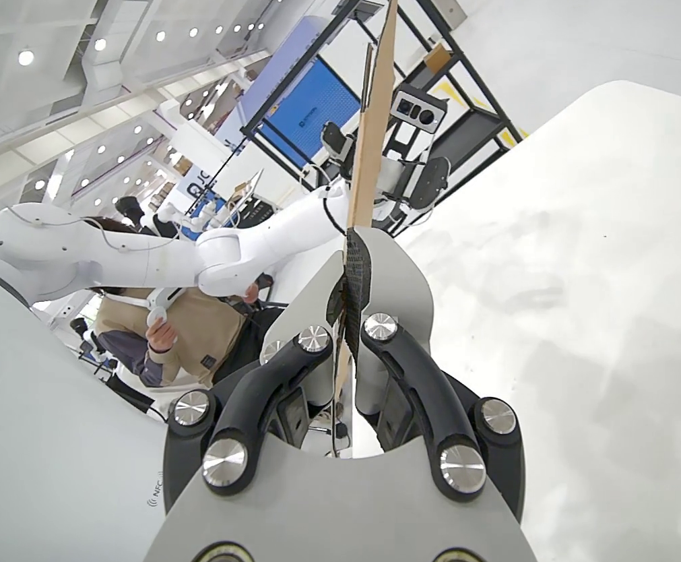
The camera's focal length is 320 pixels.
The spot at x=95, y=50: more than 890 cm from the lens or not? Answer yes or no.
no
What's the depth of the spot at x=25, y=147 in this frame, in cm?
~369 cm
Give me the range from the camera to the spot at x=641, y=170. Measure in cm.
~34 cm
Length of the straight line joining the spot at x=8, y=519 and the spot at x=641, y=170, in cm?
~75 cm
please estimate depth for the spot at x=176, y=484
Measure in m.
~0.07 m
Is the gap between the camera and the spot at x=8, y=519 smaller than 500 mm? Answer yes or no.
yes
